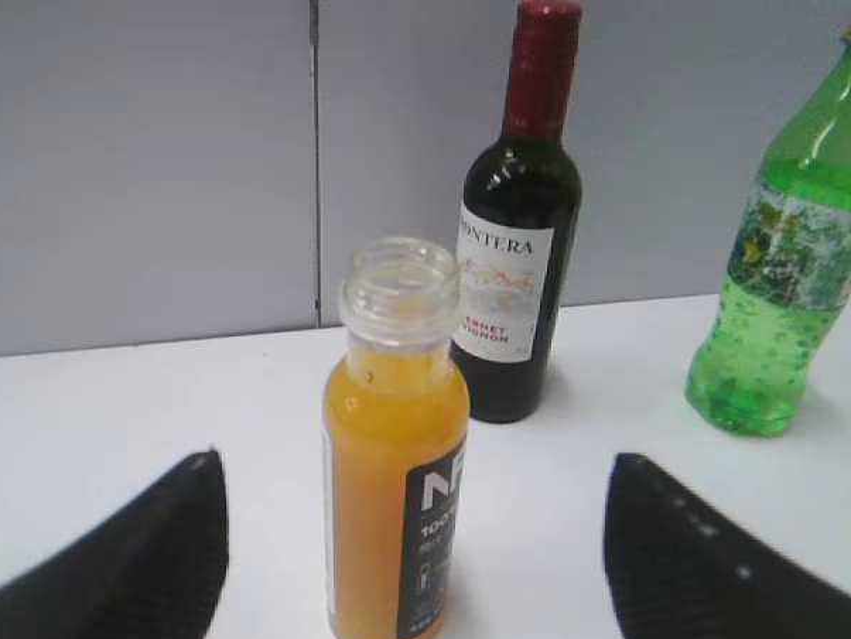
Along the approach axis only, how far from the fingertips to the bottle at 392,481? 82 mm
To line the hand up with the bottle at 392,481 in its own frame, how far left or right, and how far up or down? 6 mm left, 49 mm down
